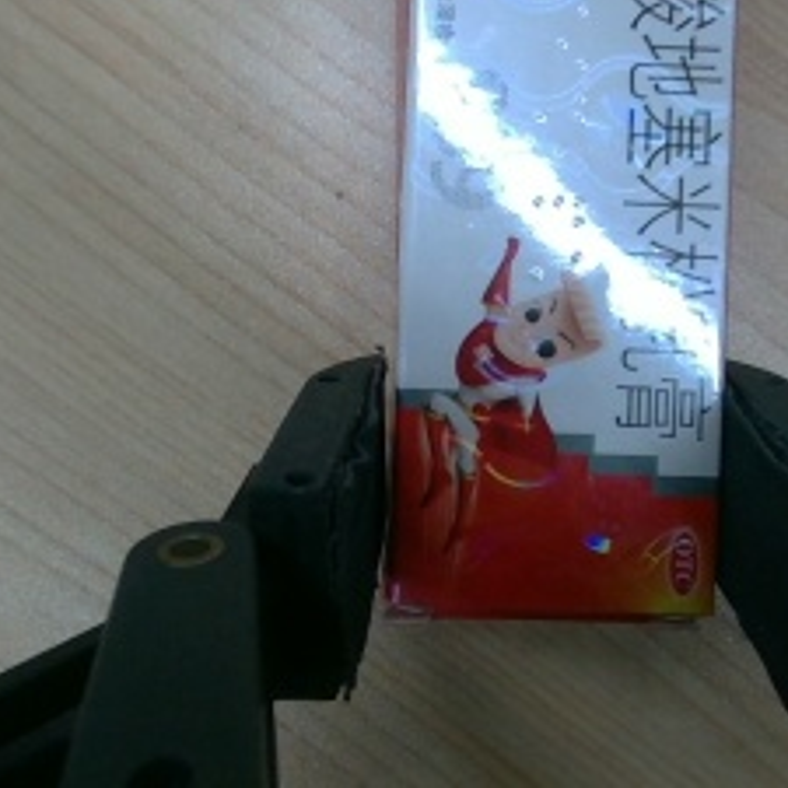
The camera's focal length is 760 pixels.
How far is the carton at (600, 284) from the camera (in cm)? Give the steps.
Real span ≈ 3.7 cm
Edges: (400, 278), (722, 288)
Apparent span = √((722 − 400)² + (288 − 278)²) = 322 px
Distance from the camera = focal length × real span / apparent span = 760 × 3.7 / 322 = 8.7 cm
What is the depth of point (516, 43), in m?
0.086
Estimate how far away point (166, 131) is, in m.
0.116
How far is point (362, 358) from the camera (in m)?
0.113
